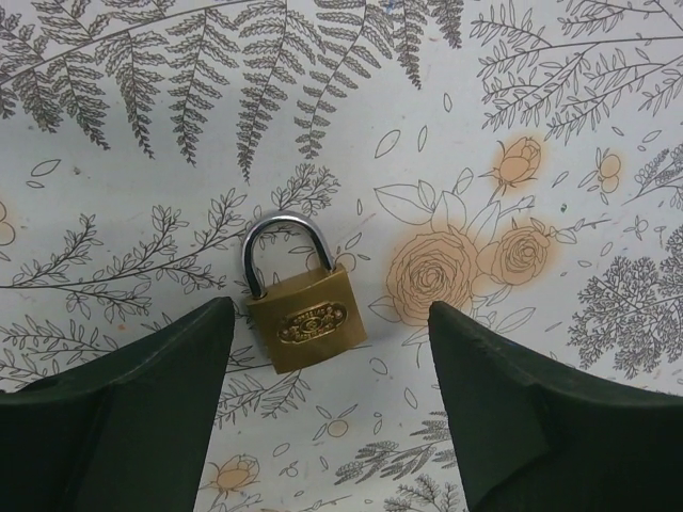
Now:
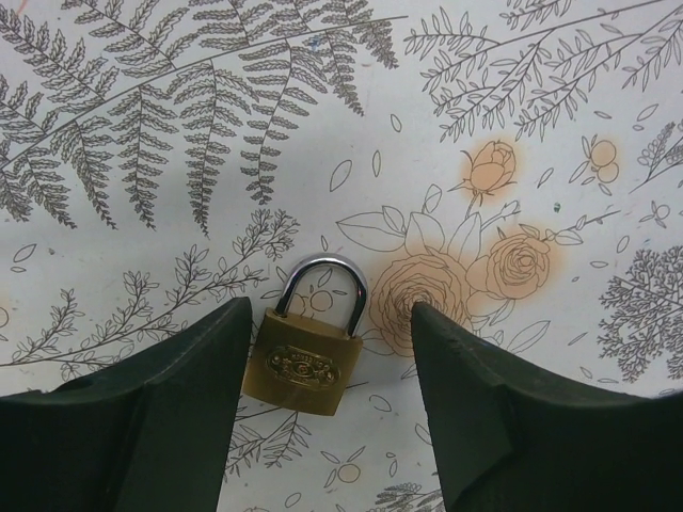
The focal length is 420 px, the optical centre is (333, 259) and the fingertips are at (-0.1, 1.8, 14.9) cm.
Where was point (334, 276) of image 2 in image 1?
[361, 240]
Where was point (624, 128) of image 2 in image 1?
[631, 147]
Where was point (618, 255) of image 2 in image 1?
[600, 258]
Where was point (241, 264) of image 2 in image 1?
[276, 215]
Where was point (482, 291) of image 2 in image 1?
[487, 274]
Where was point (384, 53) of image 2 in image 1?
[451, 32]
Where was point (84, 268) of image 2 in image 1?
[111, 194]
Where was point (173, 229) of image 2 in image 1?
[214, 169]
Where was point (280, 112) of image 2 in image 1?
[343, 68]
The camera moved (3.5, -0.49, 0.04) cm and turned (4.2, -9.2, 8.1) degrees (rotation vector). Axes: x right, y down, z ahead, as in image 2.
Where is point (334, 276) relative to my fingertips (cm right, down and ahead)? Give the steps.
Match in image 1: (361, 240)
Lens distortion: small
With the camera's turn undone = (361, 240) rotated by (-4.2, 9.2, -8.1) degrees = (429, 262)
Disparity in x = 429 − 334 = 95 px
Pixels from centre = 429 − 333 = 96 px
Depth = (focal length × move right − pixels from centre × move ahead) ÷ disparity = (420 × 3.5 − 96 × 0.04) ÷ 95 = (1470 − 3.84) ÷ 95 = 1466.16 ÷ 95 = 15.4 cm
Right of the camera = (x − centre x) × depth ÷ focal length = (334 − 333) × 15.4 ÷ 420 = 0.0 cm
Down from the camera = (y − centre y) × depth ÷ focal length = (276 − 259) × 15.4 ÷ 420 = 0.6 cm
Offset = (right, down, depth) − fingertips = (0.0, 0.6, 15.4) − (-0.1, 1.8, 14.9) = (0.1, -1.2, 0.5) cm
Between the fingers? maybe
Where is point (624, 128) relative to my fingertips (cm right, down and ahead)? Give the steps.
Match in image 1: (631, 147)
Lens distortion: small
With the camera's turn undone = (631, 147) rotated by (-4.2, 9.2, -8.1) degrees = (718, 116)
Disparity in x = 718 − 624 = 94 px
Pixels from centre = 718 − 333 = 385 px
Depth = (focal length × move right − pixels from centre × move ahead) ÷ disparity = (420 × 3.5 − 385 × 0.04) ÷ 94 = (1470 − 15.4) ÷ 94 = 1454.6 ÷ 94 = 15.5 cm
Right of the camera ≈ 11.0 cm
Down from the camera ≈ -4.9 cm
Offset = (right, down, depth) − fingertips = (11.0, -4.9, 15.5) − (-0.1, 1.8, 14.9) = (11.1, -6.7, 0.6) cm
Between the fingers? no
